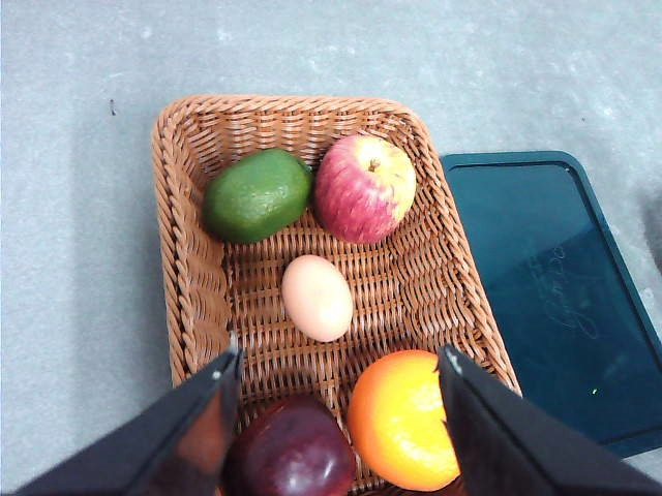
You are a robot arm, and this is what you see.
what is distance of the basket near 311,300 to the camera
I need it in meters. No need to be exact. 0.30 m
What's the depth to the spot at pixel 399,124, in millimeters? 365 mm
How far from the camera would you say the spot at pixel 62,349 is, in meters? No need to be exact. 0.30 m
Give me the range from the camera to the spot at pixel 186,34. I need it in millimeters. 428 mm
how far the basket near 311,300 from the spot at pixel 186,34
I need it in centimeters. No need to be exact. 29 cm
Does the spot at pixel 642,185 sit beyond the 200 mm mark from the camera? yes
